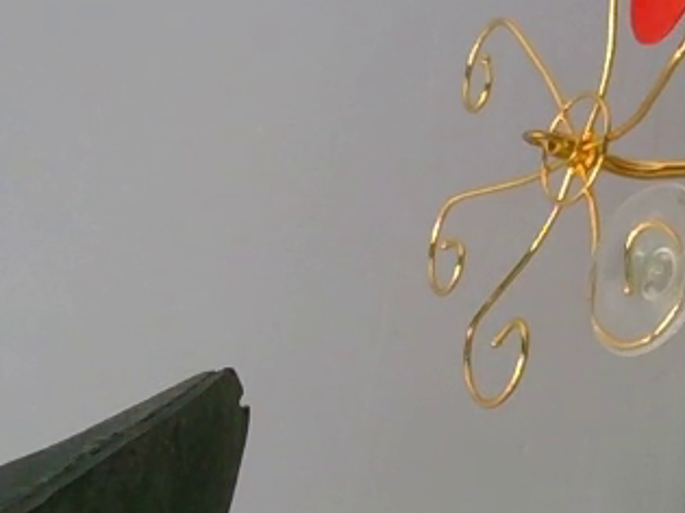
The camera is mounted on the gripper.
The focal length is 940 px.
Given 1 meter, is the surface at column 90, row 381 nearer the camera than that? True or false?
true
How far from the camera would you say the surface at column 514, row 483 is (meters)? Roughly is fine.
0.72
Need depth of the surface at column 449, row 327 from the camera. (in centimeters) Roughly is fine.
73
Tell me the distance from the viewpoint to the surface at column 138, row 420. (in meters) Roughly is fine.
0.12
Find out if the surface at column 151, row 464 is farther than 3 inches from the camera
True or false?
true
